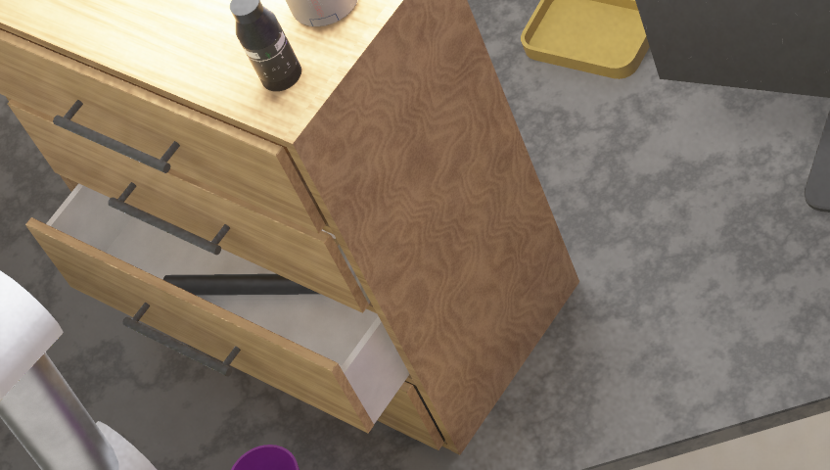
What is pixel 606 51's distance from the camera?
9.581 feet

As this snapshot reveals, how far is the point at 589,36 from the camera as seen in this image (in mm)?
2943

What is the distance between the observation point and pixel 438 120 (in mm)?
2342

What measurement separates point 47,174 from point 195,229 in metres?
0.647

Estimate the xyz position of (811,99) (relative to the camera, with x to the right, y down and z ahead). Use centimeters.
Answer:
(50.0, -17.1, 278.5)

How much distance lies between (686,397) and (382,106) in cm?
58.7

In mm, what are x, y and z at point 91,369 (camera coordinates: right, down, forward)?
(-419, 174, 2862)

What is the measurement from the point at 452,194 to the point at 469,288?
0.146 metres

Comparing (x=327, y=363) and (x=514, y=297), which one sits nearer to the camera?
(x=327, y=363)

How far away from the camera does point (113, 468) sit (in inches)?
100.47

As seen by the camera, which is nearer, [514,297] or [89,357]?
[514,297]

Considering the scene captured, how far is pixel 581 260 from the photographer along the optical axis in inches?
107.99

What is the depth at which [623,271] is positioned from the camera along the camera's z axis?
8.911 feet

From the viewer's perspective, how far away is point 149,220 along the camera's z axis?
245.2 centimetres

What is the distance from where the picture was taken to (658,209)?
2.755 m

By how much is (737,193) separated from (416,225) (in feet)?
1.759

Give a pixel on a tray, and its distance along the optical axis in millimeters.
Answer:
[587,36], 2944 millimeters

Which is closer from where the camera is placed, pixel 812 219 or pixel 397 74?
pixel 397 74
